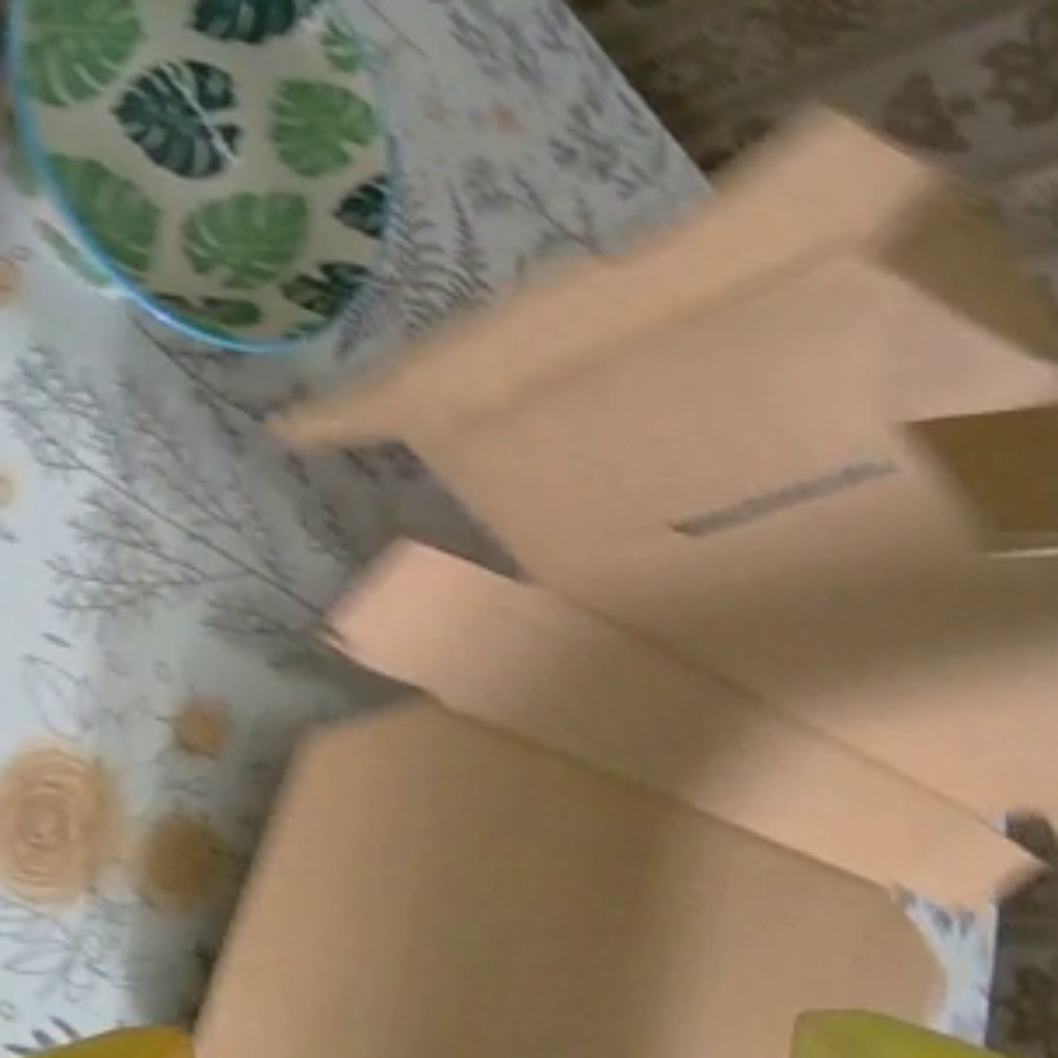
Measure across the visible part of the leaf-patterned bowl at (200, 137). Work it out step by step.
Real span ≈ 10.0 cm
Edge pixels: (56, 204), (379, 74)
Span in the image = sqrt((379 - 56)^2 + (204 - 74)^2) = 348 px
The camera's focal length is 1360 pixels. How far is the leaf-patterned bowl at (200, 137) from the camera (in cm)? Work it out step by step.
Distance from the camera = focal length * real span / span in the image = 1360 * 10.0 / 348 = 39.1 cm
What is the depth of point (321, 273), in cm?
38.6
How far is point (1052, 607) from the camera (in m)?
0.328
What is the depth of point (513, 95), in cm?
53.3
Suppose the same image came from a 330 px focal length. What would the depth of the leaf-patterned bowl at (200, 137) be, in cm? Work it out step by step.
Distance from the camera = focal length * real span / span in the image = 330 * 10.0 / 348 = 9.5 cm
